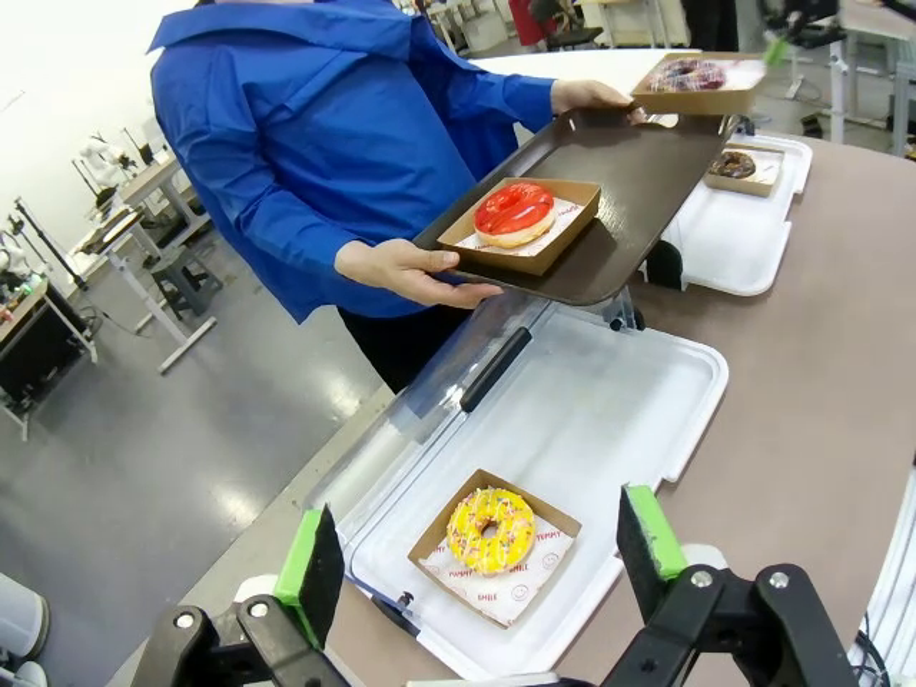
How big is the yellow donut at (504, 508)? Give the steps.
True span: about 9.0 cm
Edge pixels: (468, 566), (515, 494)
Span in pixels = sqrt((515 - 468)^2 + (566 - 494)^2) = 86 px
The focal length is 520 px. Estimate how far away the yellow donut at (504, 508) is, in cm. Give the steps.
Distance = focal length * true span / span in pixels = 520 * 9.0 / 86 = 54.4 cm
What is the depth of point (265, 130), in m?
0.662
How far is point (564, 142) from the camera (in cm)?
68.2
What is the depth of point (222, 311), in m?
3.111
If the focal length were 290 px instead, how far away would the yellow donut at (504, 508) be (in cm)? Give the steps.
Distance = focal length * true span / span in pixels = 290 * 9.0 / 86 = 30.3 cm
